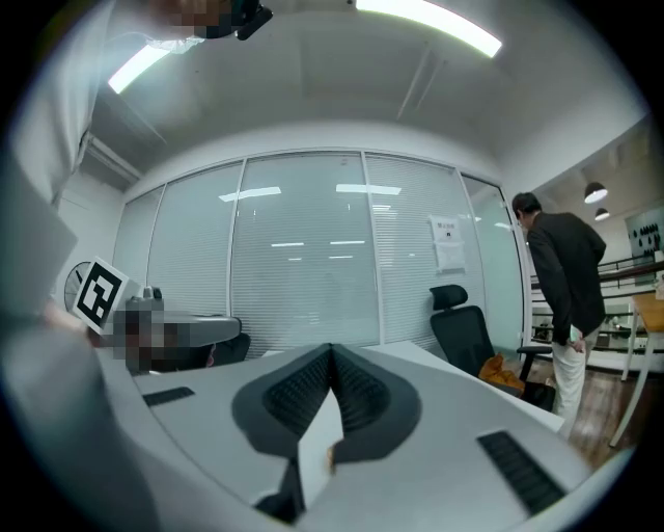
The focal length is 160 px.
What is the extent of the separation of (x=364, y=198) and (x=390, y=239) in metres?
0.38

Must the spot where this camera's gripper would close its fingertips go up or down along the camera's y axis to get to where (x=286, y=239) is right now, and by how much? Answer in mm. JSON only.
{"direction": "up", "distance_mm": 228}

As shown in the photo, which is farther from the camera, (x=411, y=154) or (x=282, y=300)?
(x=411, y=154)

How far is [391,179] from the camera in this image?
4.028 ft

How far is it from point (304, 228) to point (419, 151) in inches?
58.01

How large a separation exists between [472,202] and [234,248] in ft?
7.67

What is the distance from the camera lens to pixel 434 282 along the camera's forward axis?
1.11 metres

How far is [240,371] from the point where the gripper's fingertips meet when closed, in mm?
59

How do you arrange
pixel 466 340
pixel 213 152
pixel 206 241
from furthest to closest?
1. pixel 213 152
2. pixel 206 241
3. pixel 466 340

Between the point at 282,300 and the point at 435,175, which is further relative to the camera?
the point at 435,175

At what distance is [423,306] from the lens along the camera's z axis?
42.29 inches

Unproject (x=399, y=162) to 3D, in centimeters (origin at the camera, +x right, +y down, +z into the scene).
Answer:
(62.9, -96.8, 127.4)

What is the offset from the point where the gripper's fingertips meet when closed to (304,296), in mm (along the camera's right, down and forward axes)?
(-190, 165, 919)

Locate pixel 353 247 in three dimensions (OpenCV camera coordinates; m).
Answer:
(0.137, -0.116, 1.098)

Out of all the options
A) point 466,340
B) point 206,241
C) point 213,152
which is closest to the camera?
point 466,340

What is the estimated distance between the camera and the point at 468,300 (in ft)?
3.62

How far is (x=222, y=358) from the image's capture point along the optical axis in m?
0.72

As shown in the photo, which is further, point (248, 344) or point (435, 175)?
point (435, 175)

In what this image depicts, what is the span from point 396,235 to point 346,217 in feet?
1.35

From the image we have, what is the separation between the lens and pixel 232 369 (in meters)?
0.07

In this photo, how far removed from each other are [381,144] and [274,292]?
5.391 feet

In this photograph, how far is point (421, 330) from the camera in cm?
104.2

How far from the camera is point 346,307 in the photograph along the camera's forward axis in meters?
1.03

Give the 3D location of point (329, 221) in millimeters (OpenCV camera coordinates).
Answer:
(-33, -309, 1117)

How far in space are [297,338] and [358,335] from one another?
41.6cm

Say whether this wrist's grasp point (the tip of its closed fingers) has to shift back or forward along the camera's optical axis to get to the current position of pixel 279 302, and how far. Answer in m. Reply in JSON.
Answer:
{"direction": "forward", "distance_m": 0.901}

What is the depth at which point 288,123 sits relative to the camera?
1269 mm
